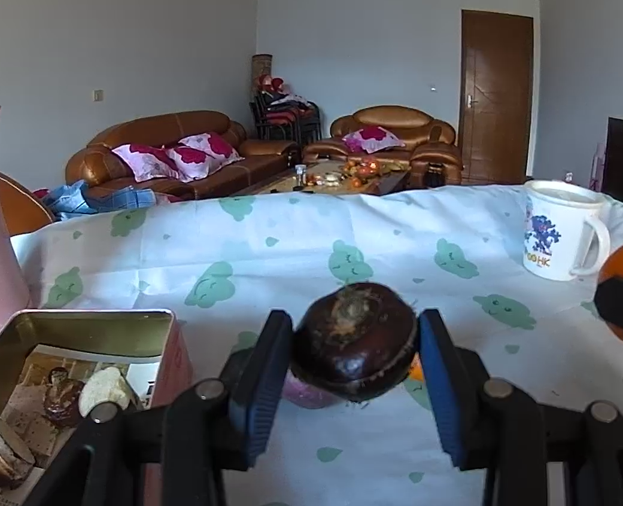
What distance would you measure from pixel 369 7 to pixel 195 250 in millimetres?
4395

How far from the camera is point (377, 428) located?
198 millimetres

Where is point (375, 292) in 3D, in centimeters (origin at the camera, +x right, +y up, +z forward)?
(2.1, -1.3, 12.1)

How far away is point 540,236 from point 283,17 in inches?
185.50

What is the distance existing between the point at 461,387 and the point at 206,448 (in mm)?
58

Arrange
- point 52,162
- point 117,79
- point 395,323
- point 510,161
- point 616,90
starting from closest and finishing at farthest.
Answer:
point 395,323, point 616,90, point 52,162, point 117,79, point 510,161

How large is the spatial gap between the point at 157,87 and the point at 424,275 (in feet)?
10.844

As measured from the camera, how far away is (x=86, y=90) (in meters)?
2.191

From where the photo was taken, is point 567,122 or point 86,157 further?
point 567,122

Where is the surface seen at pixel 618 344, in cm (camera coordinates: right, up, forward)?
(25.7, -8.6, 22.3)

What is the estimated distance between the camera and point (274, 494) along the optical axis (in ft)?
0.519

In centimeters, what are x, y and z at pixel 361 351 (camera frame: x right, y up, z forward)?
(1.4, -3.0, 10.7)

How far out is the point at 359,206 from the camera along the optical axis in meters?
0.425

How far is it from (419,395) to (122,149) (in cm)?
257.6

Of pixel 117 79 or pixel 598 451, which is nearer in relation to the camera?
pixel 598 451

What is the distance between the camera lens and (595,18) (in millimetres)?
1679

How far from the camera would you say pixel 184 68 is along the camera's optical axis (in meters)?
3.133

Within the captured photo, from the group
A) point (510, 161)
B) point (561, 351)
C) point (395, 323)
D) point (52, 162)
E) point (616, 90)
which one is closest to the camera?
point (395, 323)

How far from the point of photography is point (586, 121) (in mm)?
2155

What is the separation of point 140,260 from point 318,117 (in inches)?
164.73

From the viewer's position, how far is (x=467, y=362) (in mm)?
86

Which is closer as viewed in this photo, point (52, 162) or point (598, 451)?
point (598, 451)

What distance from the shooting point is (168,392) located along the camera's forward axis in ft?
0.605
